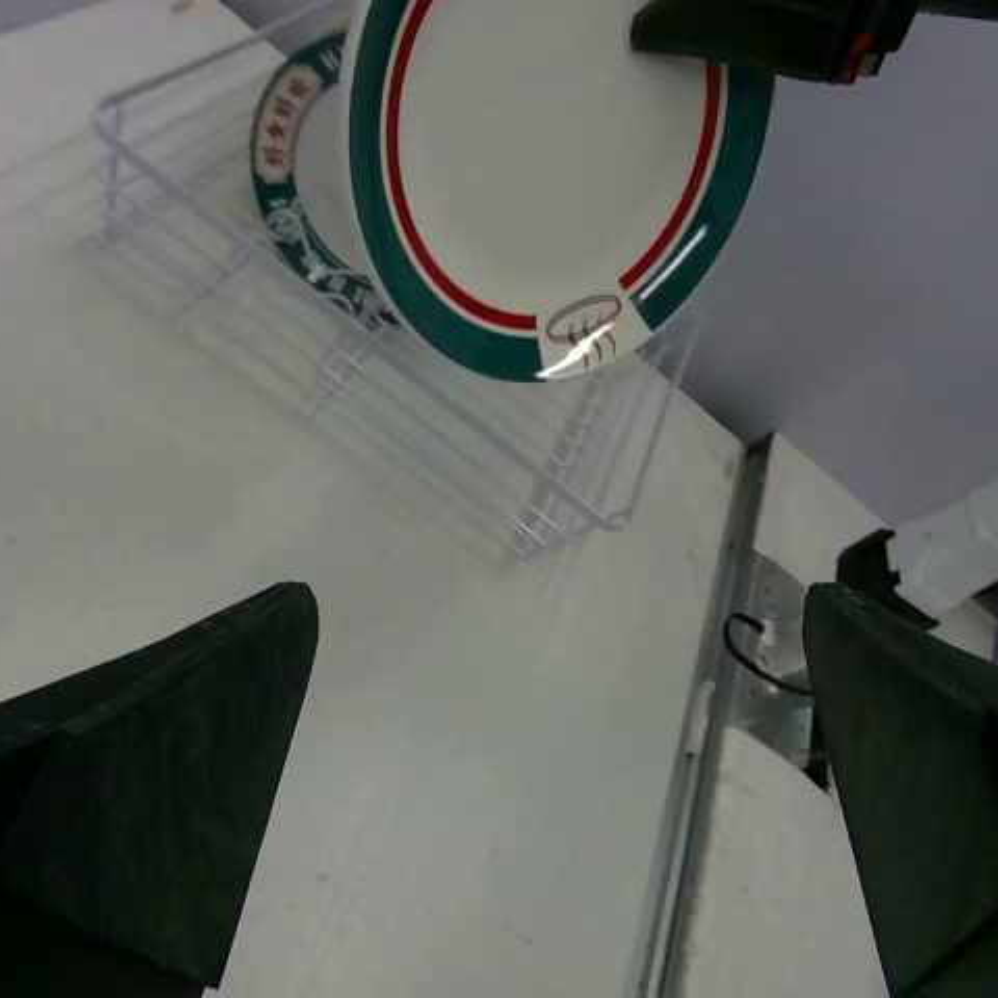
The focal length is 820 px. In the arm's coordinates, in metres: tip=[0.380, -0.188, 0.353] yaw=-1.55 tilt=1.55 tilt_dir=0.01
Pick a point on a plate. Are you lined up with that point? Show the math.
Plate: pixel (552, 177)
Going straight down, the gripper lands at: (157, 919)
Gap right in the picture ≈ 0.022 m
Gap up in the picture ≈ 0.232 m
Picture right, in the arm's axes = (cos(yaw), sin(yaw)) = (cos(-1.55), sin(-1.55)) = (0.021, -1.000)
Picture up, in the arm's axes = (-sin(yaw), cos(yaw)) = (1.000, 0.021)
Move = gap right * picture right + gap up * picture up = 0.022 * (0.021, -1.000) + 0.232 * (1.000, 0.021) = (0.232, -0.017) m
Goal = tip + move = (0.380, -0.188) + (0.232, -0.017) = (0.612, -0.205) m
Length of the move = sqrt(0.232^2 + (-0.017)^2) = 0.233 m
Lined up (within 0.02 m)? 0.233 >= 0.02, so no
